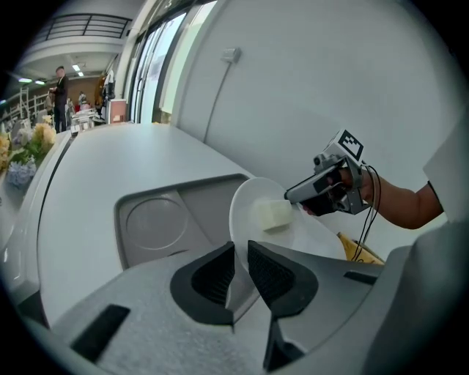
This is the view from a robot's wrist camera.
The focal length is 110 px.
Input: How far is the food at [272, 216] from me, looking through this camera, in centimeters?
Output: 12.7 cm
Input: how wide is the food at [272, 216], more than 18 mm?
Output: Yes
